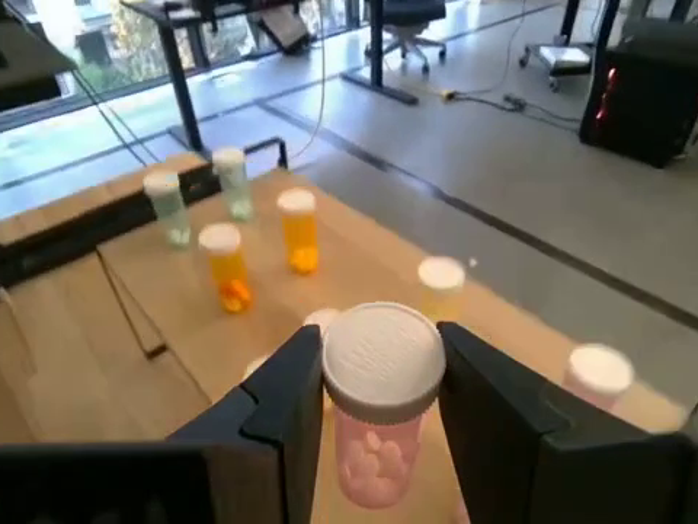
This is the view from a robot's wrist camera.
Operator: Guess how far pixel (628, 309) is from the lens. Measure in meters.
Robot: 1.66 m.
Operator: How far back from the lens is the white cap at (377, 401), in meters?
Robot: 0.09 m.
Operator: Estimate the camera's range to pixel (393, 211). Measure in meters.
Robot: 2.21 m.
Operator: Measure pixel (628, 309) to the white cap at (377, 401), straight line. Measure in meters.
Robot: 1.85 m.
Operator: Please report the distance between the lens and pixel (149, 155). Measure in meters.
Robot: 2.74 m.
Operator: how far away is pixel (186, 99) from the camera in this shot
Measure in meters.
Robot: 2.69 m.
